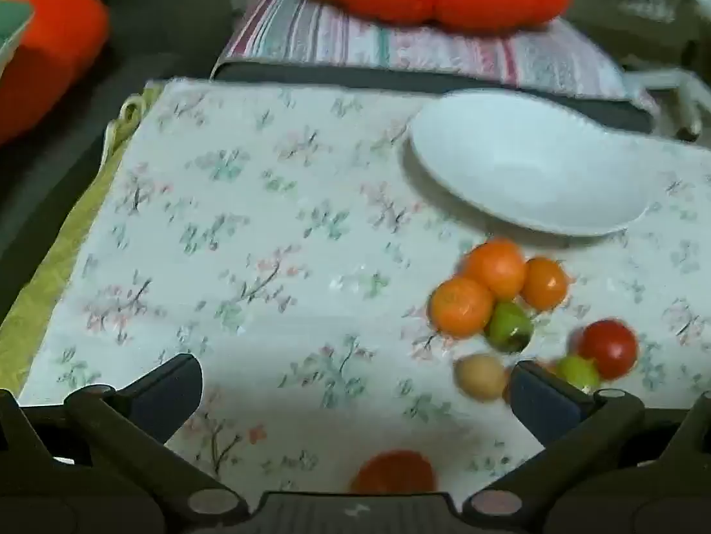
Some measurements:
**Question:** If an object sitting exactly at the photo's centre swapped places with the orange tomato near <497, 265>, which way would that object move, right or left?
**Answer:** Right.

**Question:** Is the orange tomato near <497, 265> lost if only the left half of the frame is kept?
**Answer:** Yes.

